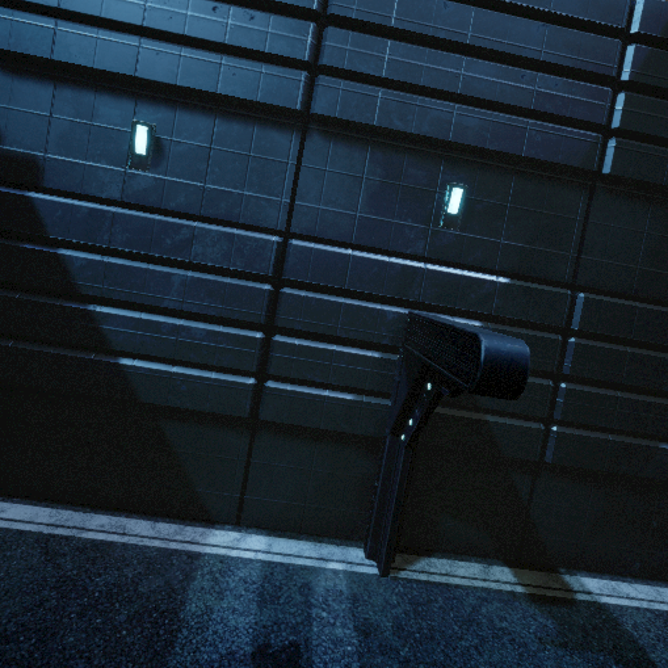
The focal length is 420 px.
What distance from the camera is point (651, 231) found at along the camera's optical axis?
28.4 ft

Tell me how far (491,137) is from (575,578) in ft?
30.5

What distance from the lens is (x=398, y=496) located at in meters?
8.03

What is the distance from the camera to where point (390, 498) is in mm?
8348

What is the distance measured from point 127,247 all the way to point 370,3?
6.51 metres

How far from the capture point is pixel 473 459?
29.7ft

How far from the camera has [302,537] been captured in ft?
29.4

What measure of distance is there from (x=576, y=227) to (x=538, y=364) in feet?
9.60

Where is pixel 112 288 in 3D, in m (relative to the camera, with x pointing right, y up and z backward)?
(-4.19, 0.89, -7.87)

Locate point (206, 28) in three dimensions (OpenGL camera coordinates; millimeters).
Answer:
(-2362, 5674, -7347)

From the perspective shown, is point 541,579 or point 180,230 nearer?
point 180,230

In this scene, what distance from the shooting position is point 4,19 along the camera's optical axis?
711cm

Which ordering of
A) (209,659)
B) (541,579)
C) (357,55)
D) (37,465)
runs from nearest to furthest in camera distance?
(209,659) < (357,55) < (37,465) < (541,579)

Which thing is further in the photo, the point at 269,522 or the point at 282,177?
the point at 269,522

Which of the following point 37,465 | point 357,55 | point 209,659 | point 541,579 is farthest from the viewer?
point 541,579

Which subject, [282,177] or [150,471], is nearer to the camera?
[282,177]

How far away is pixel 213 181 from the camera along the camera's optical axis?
7.92 m

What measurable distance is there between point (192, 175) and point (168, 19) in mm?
2803

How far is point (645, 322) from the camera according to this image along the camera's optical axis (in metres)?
8.67

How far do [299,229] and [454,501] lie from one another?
6.51 metres

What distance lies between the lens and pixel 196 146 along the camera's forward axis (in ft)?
25.6

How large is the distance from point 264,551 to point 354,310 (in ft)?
16.1

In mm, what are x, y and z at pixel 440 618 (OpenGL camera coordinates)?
(1781, -4741, -7457)
